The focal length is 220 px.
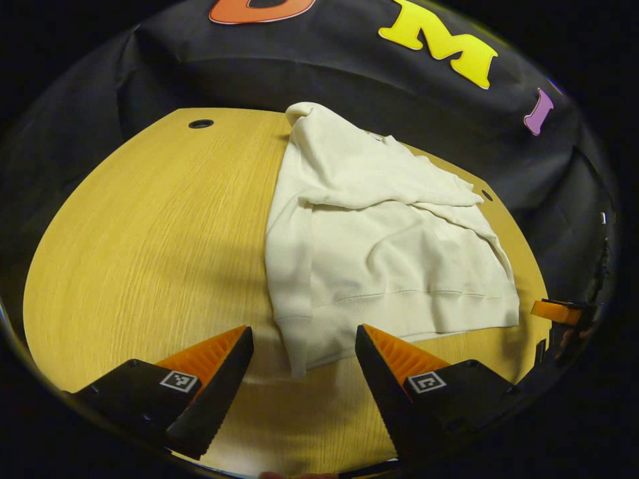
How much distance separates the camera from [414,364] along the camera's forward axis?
3.38 inches

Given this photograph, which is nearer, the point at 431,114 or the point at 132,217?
the point at 132,217

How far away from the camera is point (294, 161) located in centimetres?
26.4

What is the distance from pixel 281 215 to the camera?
197 mm

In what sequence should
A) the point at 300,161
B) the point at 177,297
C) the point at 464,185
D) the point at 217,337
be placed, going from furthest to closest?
1. the point at 464,185
2. the point at 300,161
3. the point at 177,297
4. the point at 217,337

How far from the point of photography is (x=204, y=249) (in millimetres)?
172

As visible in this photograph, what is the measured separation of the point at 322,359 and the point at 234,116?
0.519 metres

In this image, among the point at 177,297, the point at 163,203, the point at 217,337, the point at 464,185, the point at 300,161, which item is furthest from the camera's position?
the point at 464,185

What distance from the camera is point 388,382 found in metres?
0.078

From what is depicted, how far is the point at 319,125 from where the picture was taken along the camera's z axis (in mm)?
264

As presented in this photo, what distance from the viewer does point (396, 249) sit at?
0.213 meters

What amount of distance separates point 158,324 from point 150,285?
0.132ft

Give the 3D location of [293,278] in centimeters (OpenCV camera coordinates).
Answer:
(-2.1, 3.5, 16.5)

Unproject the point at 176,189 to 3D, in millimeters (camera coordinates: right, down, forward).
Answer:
(-170, -69, 207)

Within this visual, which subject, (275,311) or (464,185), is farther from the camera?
(464,185)

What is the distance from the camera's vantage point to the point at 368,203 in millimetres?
238

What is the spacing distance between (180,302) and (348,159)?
27.5 centimetres

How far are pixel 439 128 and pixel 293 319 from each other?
2.048 ft

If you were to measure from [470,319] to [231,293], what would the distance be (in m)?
0.256

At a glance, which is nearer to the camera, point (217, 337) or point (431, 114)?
point (217, 337)

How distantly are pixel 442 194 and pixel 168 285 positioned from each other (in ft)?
1.363

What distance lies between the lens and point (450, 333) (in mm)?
172

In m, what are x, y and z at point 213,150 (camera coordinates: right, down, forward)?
(-0.161, -0.157, 0.272)
